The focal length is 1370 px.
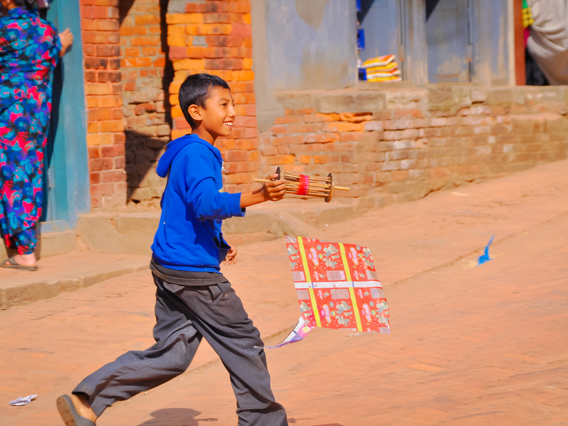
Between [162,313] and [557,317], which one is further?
[557,317]

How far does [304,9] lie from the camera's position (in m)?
18.0

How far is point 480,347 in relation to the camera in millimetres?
8389

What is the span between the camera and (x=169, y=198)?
5418 mm

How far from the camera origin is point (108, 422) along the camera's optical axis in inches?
279

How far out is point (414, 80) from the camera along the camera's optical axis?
20.2 metres

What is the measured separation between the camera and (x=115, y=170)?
50.3ft

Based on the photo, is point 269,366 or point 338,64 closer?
point 269,366

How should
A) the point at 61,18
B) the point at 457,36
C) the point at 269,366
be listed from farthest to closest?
the point at 457,36 > the point at 61,18 > the point at 269,366

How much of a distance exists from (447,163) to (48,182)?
749 centimetres

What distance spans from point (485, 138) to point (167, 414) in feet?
46.0

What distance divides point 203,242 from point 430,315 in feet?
16.3

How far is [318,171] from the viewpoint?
17.8 meters

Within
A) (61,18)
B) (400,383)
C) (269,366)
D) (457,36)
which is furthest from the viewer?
(457,36)

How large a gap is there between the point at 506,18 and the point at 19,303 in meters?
13.1

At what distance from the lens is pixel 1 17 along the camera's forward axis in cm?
1304

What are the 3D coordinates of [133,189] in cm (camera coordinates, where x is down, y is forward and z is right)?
(-33, 1900, -209)

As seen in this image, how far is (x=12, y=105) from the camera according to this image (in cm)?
1260

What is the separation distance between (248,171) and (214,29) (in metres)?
1.90

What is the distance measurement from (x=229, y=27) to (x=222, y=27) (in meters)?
0.11

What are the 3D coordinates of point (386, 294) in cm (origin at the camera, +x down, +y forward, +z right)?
(69, 1166, 87)

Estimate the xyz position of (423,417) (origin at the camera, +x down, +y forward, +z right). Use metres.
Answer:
(0.95, 6.30, 0.64)

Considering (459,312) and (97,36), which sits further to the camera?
(97,36)
